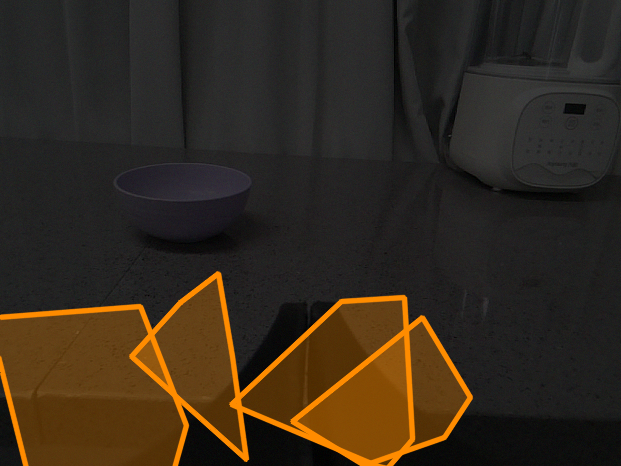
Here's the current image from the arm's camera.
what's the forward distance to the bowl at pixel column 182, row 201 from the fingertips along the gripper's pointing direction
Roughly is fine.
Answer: Approximately 30 cm.
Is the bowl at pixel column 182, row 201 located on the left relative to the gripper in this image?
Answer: Yep
